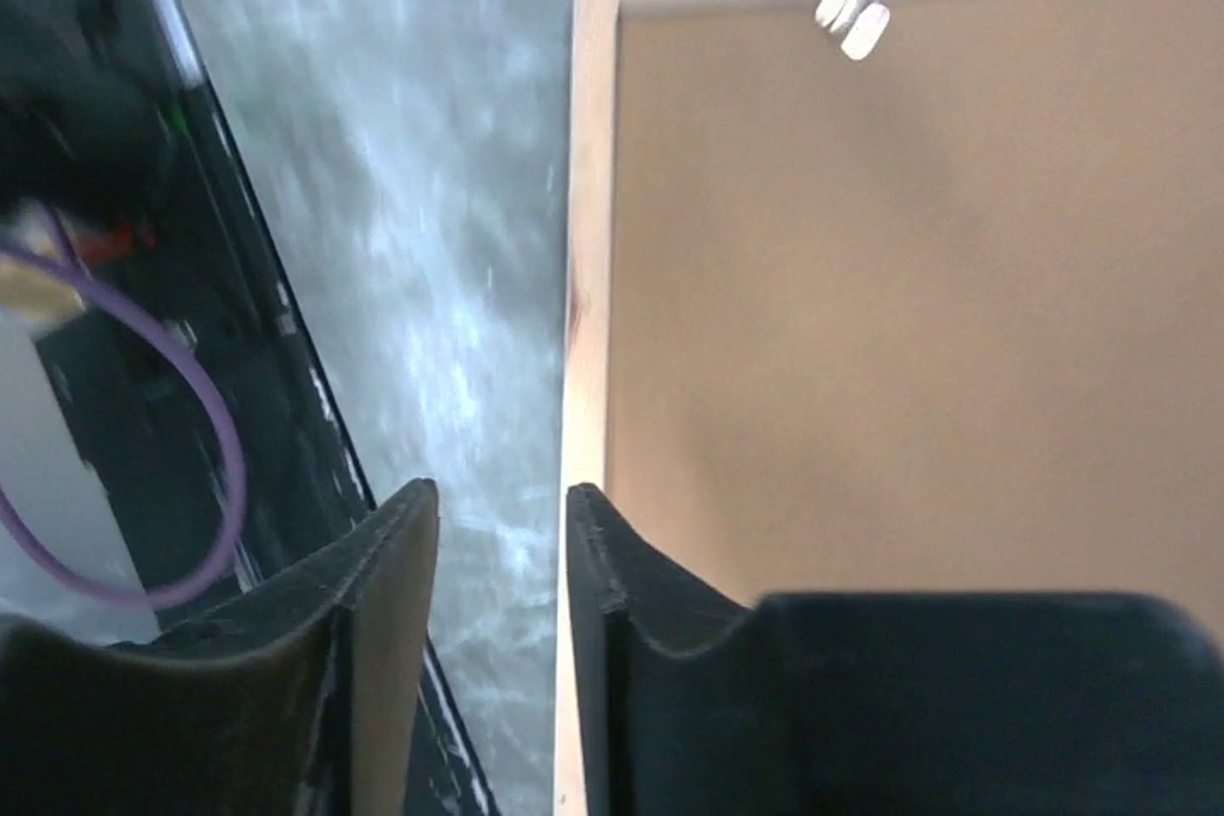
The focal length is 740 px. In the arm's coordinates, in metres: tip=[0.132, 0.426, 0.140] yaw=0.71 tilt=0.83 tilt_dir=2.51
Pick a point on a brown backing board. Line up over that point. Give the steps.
Brown backing board: pixel (905, 340)
Where the gripper would land: (601, 433)
Offset right in the picture ≈ 0.103 m
Offset up in the picture ≈ 0.034 m
Picture right, in the arm's axes = (cos(yaw), sin(yaw)) = (cos(0.71), sin(0.71)) = (0.758, 0.652)
Picture up, in the arm's axes = (-sin(yaw), cos(yaw)) = (-0.652, 0.758)
Move = offset right × picture right + offset up × picture up = 0.103 × (0.758, 0.652) + 0.034 × (-0.652, 0.758) = (0.056, 0.093) m
Goal = tip + move = (0.132, 0.426) + (0.056, 0.093) = (0.188, 0.519) m
Length of the move = √(0.056² + 0.093²) = 0.109 m
Lined up before moving (within 0.02 m)? 0.109 ≥ 0.02, so no
